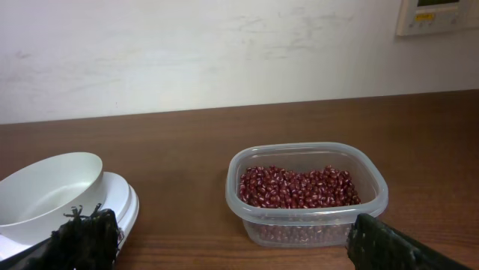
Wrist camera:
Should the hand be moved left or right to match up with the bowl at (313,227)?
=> right
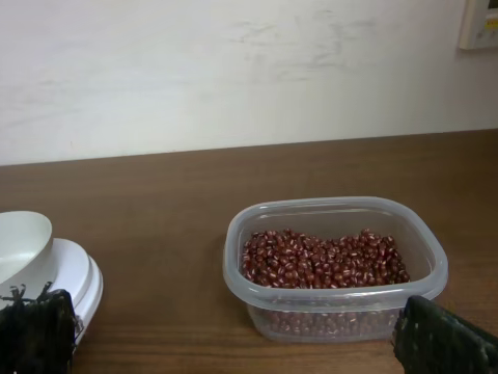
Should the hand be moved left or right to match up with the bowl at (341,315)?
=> right
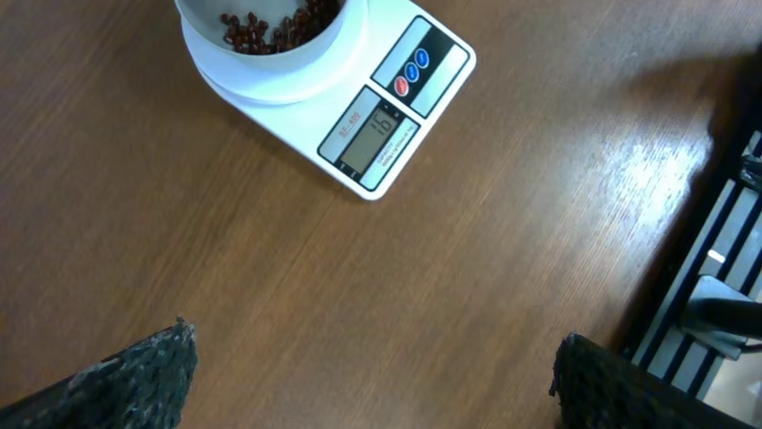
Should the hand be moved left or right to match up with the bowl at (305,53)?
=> left
